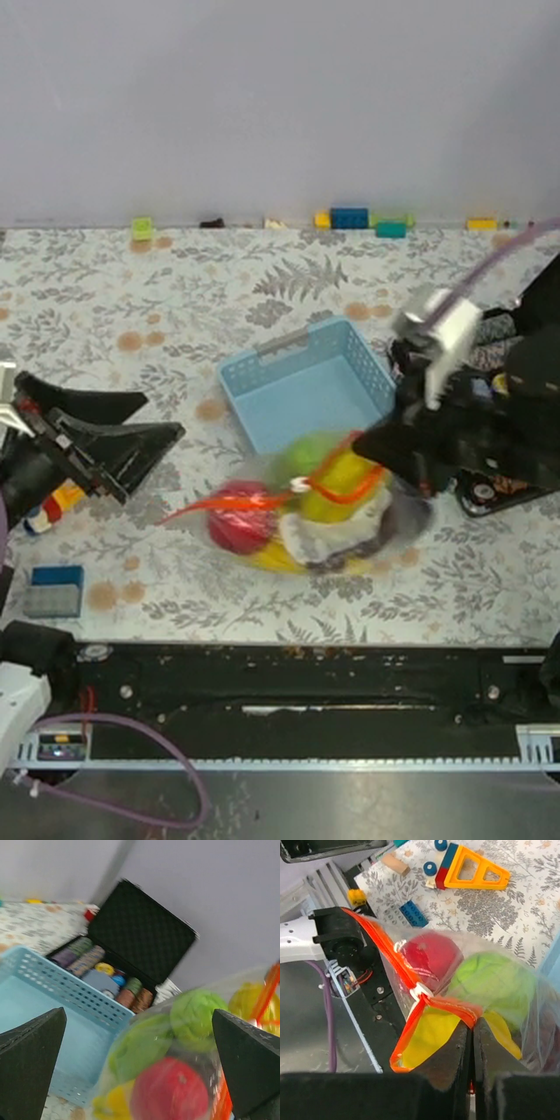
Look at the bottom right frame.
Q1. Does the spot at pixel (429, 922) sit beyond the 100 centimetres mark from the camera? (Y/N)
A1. N

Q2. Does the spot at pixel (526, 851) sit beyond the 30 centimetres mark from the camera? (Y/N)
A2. Y

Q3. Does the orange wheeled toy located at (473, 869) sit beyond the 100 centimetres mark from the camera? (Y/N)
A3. N

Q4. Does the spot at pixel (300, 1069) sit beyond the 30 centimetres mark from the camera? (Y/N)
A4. Y

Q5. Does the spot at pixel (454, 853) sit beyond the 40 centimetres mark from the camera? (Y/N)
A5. Y

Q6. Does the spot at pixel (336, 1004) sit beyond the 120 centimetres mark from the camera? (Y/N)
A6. N

